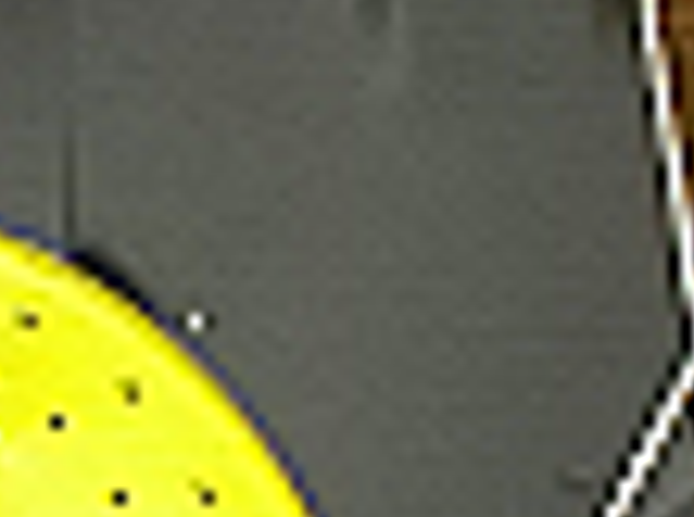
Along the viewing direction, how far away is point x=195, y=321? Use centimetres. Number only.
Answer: 44.1
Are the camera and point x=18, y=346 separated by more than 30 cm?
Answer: no
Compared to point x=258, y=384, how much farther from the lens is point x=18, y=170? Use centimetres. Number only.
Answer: 7.2
